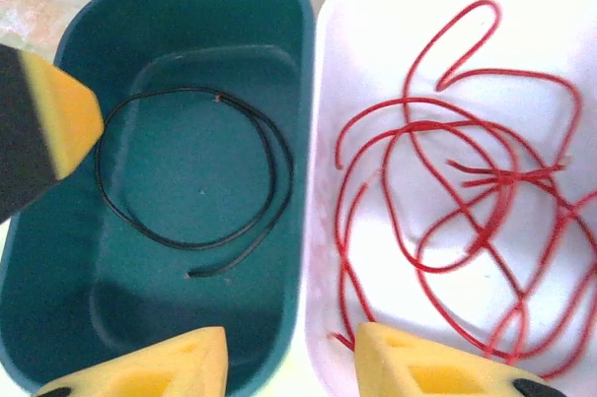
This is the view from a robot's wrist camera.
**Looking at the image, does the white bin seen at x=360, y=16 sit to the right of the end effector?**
Yes

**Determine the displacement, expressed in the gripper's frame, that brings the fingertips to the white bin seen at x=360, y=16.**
Right 0.044 meters, then up 0.073 meters, then forward 0.185 meters

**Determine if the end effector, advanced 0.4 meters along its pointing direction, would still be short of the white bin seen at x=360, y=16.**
No

